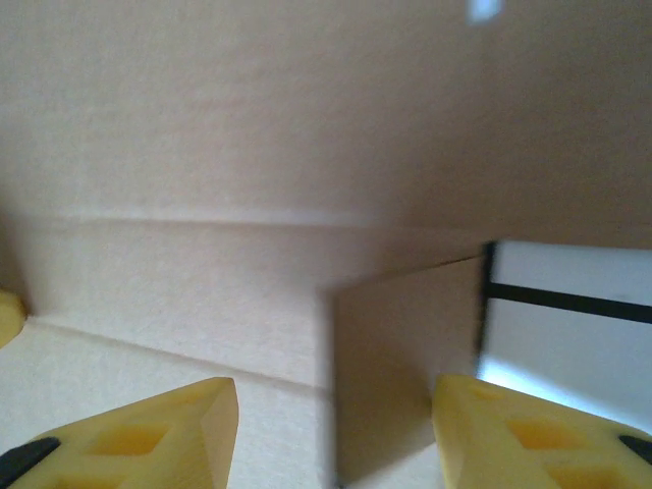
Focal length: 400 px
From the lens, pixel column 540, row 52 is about 0.088 m away.
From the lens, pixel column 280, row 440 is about 0.139 m away.
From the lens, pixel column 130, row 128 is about 0.147 m away.
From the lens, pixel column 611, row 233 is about 0.088 m away.
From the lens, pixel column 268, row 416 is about 0.140 m away.
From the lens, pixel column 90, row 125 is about 0.157 m away.
